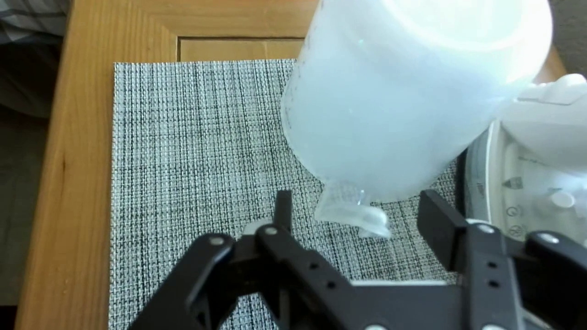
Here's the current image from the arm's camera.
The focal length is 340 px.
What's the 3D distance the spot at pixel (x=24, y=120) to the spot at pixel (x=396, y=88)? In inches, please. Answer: 43.0
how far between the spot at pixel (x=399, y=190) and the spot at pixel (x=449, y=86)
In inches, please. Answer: 3.7
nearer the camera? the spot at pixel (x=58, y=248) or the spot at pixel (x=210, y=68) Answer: spot at pixel (x=58, y=248)
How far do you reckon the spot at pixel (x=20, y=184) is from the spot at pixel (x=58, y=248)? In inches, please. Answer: 33.7
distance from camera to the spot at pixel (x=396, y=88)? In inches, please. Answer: 6.0
